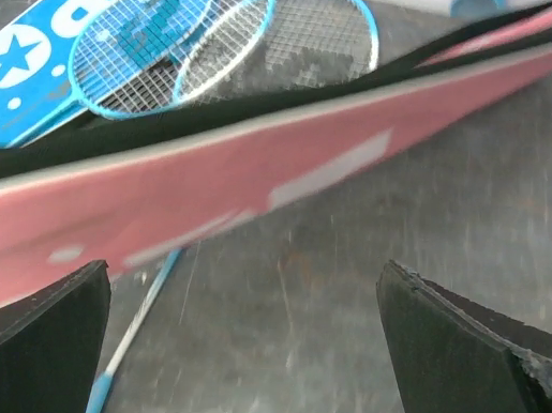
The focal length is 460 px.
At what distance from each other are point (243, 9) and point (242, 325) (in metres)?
0.35

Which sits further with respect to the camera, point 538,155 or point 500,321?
point 538,155

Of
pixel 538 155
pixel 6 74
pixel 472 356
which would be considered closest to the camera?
pixel 472 356

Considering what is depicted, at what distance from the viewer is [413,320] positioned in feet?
0.39

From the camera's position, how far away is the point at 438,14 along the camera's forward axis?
478 millimetres

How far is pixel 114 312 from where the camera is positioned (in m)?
0.38

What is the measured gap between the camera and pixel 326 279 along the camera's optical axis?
0.36m

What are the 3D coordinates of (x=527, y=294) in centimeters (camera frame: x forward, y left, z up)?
(33.3, -17.6, -6.2)

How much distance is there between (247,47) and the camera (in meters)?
0.47

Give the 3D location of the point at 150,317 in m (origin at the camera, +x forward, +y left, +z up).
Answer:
(0.371, 0.103, -0.091)

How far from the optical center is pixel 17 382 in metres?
0.09

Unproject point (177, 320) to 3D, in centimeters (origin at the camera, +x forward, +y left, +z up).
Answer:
(36.6, 8.0, -9.2)

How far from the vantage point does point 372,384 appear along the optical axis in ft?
1.05

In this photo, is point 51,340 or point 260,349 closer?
point 51,340

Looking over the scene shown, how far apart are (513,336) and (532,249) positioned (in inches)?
11.69

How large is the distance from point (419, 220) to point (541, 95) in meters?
0.16

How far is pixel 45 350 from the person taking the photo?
9.6cm

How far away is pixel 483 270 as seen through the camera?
346 millimetres

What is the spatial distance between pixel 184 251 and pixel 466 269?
224 millimetres

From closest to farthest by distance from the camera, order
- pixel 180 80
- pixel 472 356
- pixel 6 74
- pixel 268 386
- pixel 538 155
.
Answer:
1. pixel 472 356
2. pixel 268 386
3. pixel 538 155
4. pixel 180 80
5. pixel 6 74

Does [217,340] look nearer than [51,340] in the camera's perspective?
No

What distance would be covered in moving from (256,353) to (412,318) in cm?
24.4

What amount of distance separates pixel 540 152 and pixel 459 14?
0.580 feet
